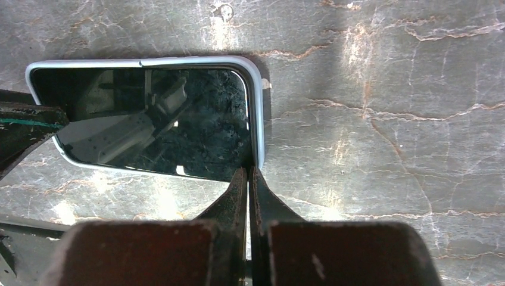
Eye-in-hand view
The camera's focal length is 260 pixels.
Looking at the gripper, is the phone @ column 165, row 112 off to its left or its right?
Left, that's it.

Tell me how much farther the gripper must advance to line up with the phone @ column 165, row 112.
Still 3.4 cm.

